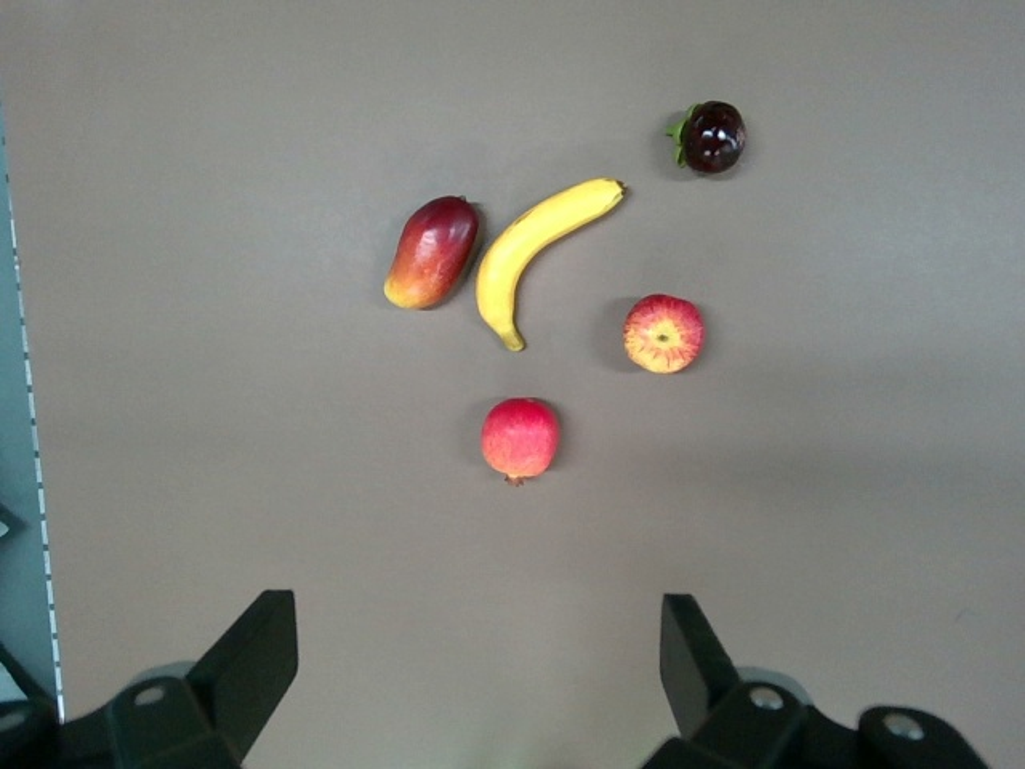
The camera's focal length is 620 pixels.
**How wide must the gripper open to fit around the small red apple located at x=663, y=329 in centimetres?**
Approximately 7.0 cm

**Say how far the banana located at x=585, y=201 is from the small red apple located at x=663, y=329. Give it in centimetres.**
Approximately 14.1 cm

